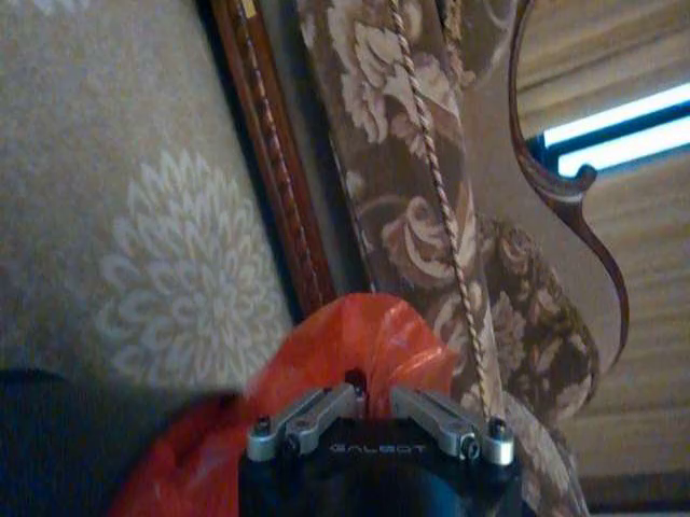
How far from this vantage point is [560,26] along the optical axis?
1721 mm

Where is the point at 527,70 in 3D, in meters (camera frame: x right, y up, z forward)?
(0.911, 0.739, 1.797)

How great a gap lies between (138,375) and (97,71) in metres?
0.33

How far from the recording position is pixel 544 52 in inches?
69.36

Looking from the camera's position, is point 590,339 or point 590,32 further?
point 590,32

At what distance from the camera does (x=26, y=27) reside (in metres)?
0.42

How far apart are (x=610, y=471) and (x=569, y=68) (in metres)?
2.27

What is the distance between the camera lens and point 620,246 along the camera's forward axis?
81.60 inches

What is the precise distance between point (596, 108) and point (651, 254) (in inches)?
31.73

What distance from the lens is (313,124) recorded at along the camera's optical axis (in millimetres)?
680

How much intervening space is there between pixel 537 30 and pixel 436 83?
5.101 feet

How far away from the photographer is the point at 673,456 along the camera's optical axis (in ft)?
8.11

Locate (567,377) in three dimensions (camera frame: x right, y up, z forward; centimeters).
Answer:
(88.1, -35.1, 141.6)

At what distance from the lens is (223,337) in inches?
26.03

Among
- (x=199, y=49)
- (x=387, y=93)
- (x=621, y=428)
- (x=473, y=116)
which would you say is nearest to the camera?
(x=387, y=93)

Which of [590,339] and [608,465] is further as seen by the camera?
[608,465]

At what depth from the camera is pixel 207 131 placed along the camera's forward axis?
0.69m

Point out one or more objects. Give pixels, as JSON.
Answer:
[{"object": "black mass", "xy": [65, 442]}]
